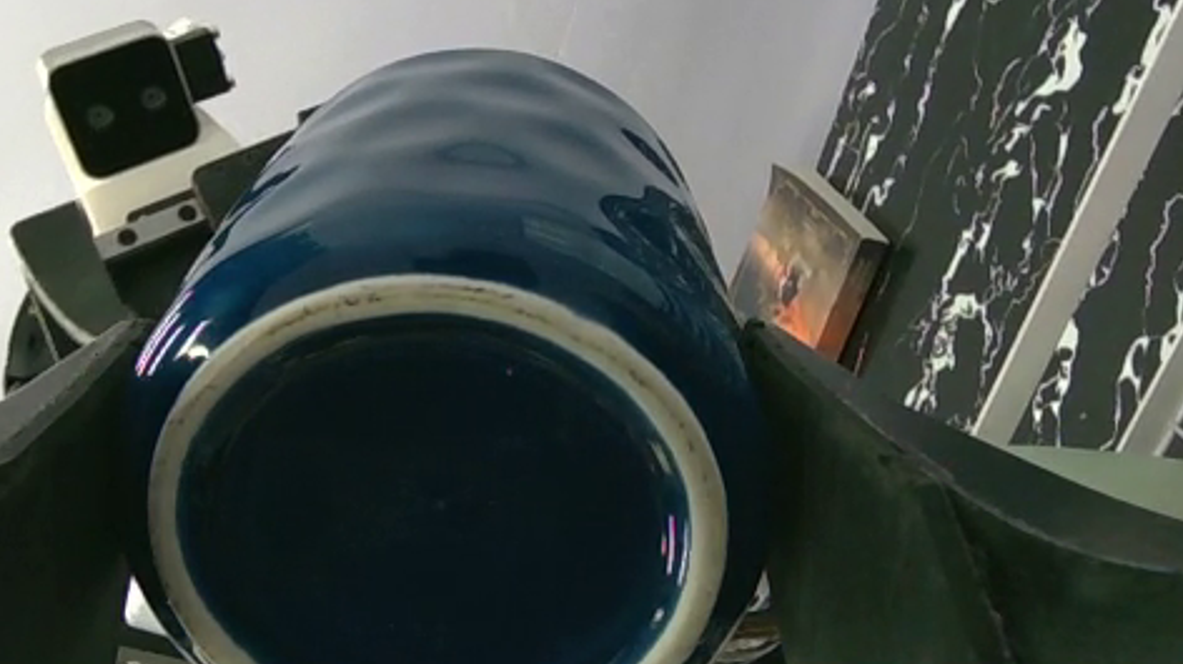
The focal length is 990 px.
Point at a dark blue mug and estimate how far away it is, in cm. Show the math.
Location: (447, 439)
Endpoints: (130, 506), (736, 337)
Apparent size = sqrt((736 - 130)^2 + (506 - 337)^2) = 629 px
Physical size: about 7.4 cm
Depth = focal length * physical size / apparent size = 990 * 7.4 / 629 = 11.6 cm
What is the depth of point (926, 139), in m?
0.619
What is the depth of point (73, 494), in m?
0.104
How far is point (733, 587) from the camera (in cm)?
11.6
